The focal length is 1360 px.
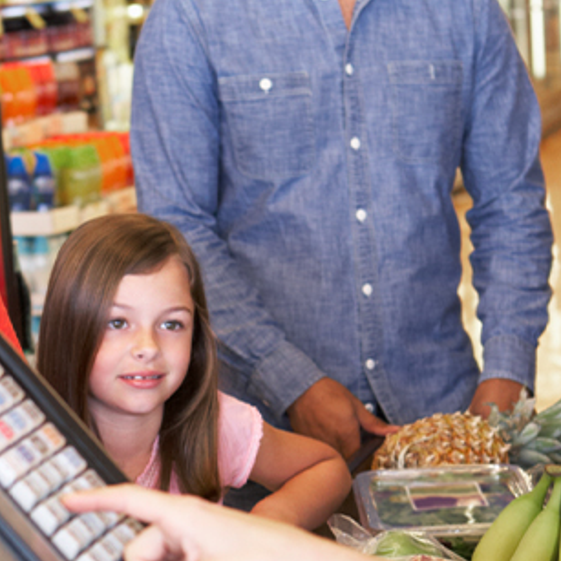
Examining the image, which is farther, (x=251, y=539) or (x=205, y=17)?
(x=205, y=17)

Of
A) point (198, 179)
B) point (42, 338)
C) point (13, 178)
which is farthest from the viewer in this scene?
point (13, 178)

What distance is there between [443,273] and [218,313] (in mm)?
480

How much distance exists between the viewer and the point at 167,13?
264 cm

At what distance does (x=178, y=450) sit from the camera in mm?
2084

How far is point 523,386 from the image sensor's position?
8.57ft

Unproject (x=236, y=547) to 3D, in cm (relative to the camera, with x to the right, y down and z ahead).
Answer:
(-3, 19, 97)

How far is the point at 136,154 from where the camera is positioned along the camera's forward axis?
2.64m

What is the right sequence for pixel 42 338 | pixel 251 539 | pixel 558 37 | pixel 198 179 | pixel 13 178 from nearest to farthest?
pixel 251 539, pixel 42 338, pixel 198 179, pixel 13 178, pixel 558 37

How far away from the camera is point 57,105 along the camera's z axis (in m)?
5.81

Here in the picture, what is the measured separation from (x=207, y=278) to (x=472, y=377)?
63 centimetres

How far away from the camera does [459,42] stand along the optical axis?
2727 millimetres

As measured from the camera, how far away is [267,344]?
2530mm

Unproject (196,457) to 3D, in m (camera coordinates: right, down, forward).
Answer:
(-0.13, 0.27, 2.07)

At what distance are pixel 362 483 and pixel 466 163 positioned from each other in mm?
1037

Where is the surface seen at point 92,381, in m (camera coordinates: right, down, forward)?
(-0.27, 0.15, 1.97)

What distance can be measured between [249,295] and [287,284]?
111 millimetres

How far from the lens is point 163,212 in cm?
259

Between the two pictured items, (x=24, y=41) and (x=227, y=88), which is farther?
(x=24, y=41)

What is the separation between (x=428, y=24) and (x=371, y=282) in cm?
52

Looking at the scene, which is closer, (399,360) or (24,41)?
(399,360)

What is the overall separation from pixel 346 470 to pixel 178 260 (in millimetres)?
455

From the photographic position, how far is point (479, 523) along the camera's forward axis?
1.83m
